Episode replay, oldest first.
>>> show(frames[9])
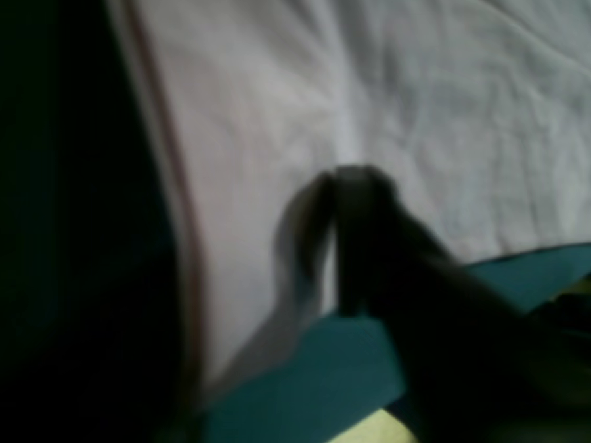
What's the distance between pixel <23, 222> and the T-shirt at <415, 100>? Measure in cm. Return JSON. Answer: {"answer_cm": 12.0}
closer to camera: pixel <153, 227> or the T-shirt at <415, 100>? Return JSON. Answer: {"answer": "pixel <153, 227>"}
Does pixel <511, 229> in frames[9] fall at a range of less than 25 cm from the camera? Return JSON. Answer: {"answer": true}
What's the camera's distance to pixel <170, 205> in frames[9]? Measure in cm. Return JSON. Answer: {"answer_cm": 8.5}
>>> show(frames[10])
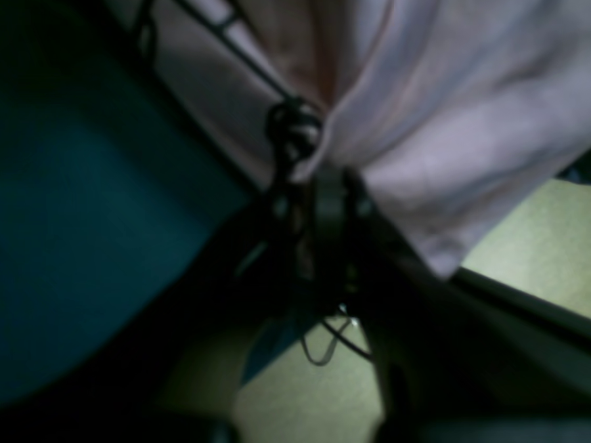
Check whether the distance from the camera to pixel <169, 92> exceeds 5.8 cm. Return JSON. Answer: {"answer": true}
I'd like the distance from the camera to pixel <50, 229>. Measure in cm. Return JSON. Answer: {"answer_cm": 11.9}
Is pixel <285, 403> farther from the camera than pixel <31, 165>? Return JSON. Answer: {"answer": true}
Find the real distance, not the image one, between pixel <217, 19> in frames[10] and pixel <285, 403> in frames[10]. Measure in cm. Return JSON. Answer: {"answer_cm": 110.6}
